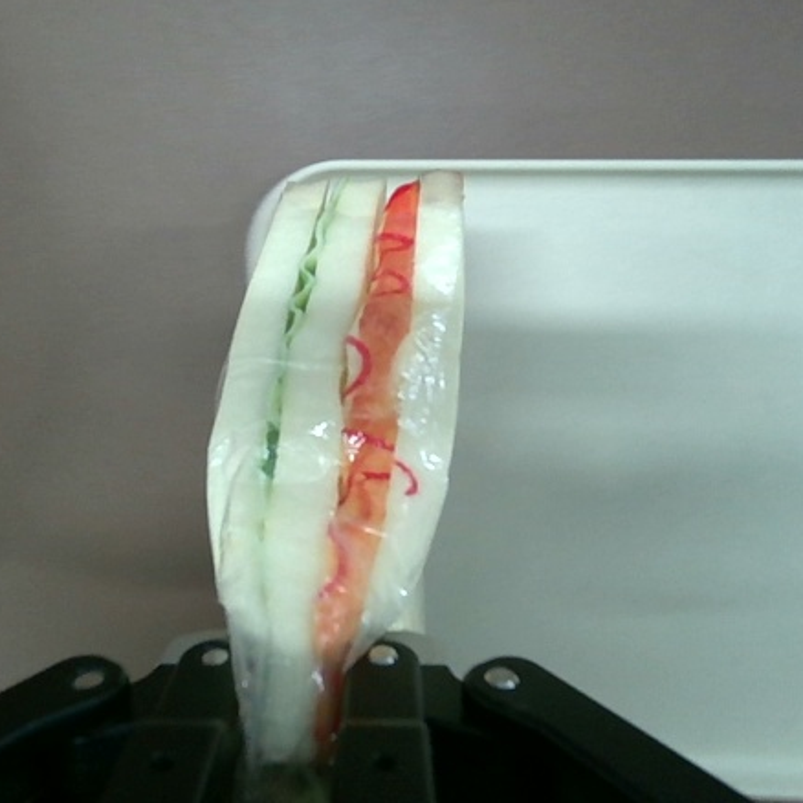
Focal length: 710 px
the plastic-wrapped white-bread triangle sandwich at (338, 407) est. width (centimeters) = 4.3
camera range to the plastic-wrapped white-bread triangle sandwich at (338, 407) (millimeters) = 131
